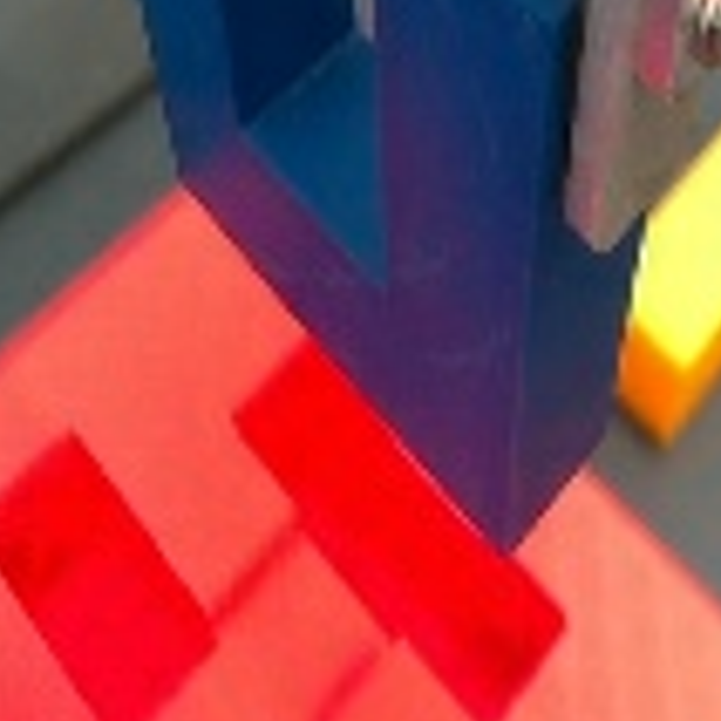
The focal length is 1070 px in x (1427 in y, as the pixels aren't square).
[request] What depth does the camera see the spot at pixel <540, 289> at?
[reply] The spot at pixel <540, 289> sits about 15.7 centimeters away.
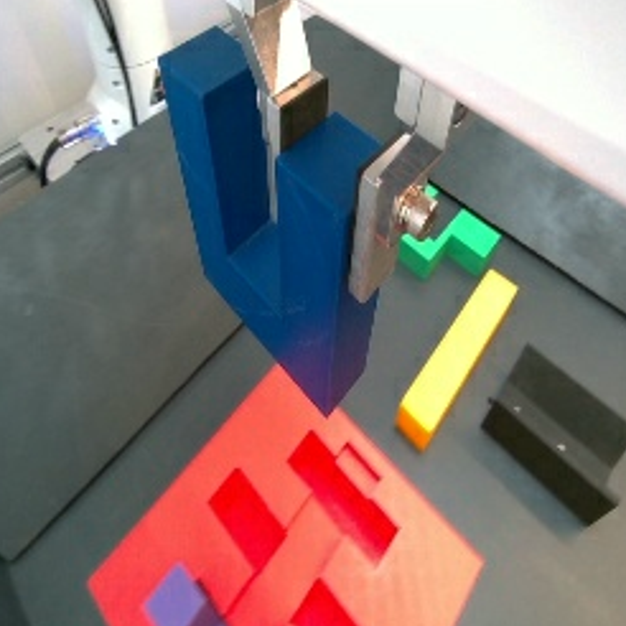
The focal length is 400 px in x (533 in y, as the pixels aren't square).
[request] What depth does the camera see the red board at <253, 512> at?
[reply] The red board at <253, 512> sits about 38.4 centimeters away.
